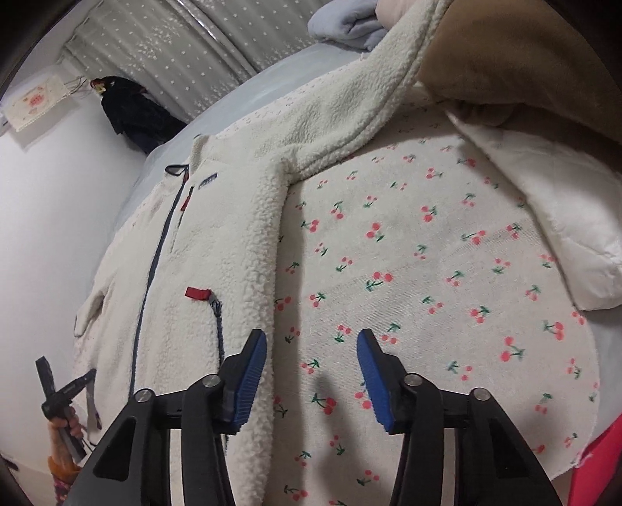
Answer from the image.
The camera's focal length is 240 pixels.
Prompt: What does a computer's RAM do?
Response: It temporarily holds the data and programs the computer is using.

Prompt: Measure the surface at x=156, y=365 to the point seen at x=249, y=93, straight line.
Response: Approx. 948 millimetres

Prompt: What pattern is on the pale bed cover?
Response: Red cherries with green leaves

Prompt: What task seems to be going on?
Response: Folding a fleece jacket

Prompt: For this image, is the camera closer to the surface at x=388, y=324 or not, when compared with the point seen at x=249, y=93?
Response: Yes

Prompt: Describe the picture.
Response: A cream fleece jacket with dark zips is spread out on a bed with a printed cover, with gripper jaws in the foreground and another gripper held by a hand at the left.

